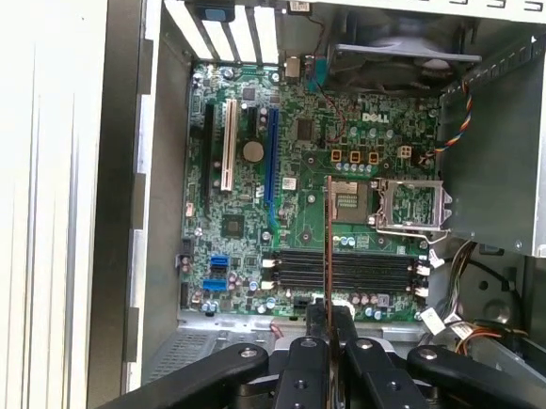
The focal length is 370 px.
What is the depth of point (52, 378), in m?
0.369
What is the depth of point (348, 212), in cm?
36.7
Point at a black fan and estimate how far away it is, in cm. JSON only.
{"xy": [383, 52], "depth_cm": 22.4}
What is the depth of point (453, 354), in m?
0.108
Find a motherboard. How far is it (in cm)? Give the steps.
Position in the image: (268, 136)
Edges: (298, 316), (316, 89)
Span in pixels = sqrt((316 - 298)**2 + (316 - 89)**2) = 228 px
Physical span ~ 22.5 cm
Depth = focal length * physical span / span in pixels = 370 * 22.5 / 228 = 36.5 cm
